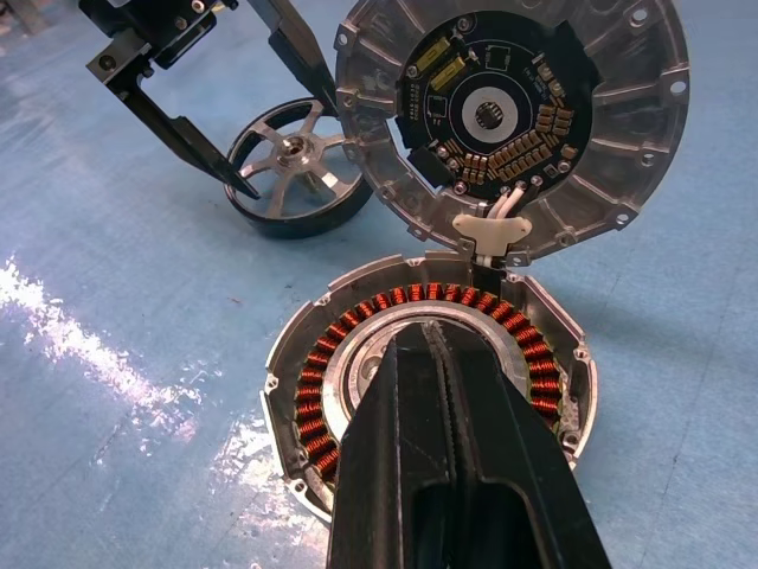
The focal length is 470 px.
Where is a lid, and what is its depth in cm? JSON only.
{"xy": [540, 113], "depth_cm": 12.6}
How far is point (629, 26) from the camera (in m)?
0.10
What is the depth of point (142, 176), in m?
0.33
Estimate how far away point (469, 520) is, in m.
0.06
